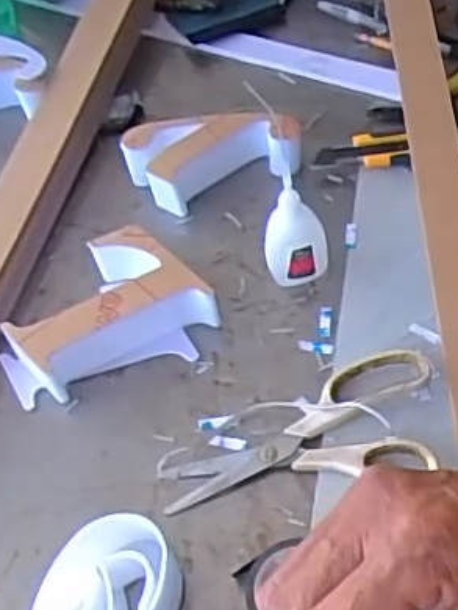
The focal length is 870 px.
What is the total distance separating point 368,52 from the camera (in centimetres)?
77.5

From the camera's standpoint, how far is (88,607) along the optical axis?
491 millimetres

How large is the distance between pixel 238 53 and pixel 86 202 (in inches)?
8.18

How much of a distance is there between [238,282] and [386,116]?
0.685 ft

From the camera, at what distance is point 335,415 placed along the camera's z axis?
21.88 inches

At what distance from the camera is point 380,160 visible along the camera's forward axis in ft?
2.25

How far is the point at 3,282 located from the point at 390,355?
29.1 centimetres

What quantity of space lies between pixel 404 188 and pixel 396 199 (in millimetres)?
13

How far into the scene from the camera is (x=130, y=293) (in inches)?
23.66

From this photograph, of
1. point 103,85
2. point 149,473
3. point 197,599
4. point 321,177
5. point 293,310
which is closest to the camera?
point 197,599

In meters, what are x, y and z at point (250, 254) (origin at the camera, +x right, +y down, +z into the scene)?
(0.018, -0.039, 0.673)

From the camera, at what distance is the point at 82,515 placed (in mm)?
562

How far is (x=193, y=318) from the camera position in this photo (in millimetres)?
621

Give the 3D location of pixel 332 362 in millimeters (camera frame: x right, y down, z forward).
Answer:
(71, 39, 591)

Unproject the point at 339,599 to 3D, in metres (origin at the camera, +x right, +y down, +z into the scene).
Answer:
(0.033, 0.088, 0.257)

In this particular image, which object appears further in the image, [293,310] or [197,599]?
[293,310]

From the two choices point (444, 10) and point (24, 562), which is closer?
point (24, 562)

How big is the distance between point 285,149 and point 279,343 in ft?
0.53

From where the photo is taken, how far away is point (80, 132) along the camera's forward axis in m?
0.75

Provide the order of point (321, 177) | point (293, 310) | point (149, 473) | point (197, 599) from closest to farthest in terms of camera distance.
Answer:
1. point (197, 599)
2. point (149, 473)
3. point (293, 310)
4. point (321, 177)

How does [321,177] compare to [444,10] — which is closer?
[321,177]

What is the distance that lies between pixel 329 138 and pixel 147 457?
31.4 cm

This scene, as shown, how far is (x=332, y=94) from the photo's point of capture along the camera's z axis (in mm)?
756
